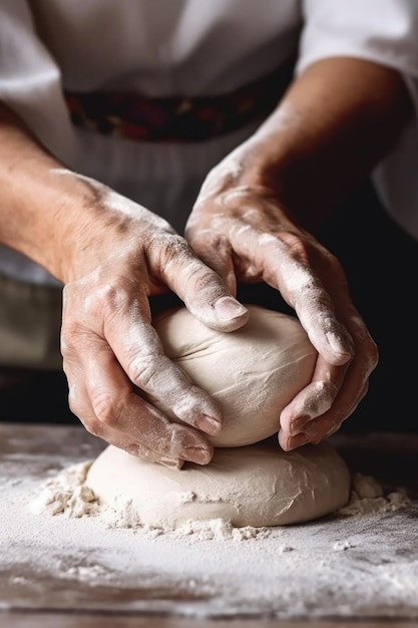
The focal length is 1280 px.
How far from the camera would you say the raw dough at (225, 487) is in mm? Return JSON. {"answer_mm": 862}
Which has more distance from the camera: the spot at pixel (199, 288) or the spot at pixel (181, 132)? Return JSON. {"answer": "spot at pixel (181, 132)"}
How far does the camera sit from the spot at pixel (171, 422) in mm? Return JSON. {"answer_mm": 842}
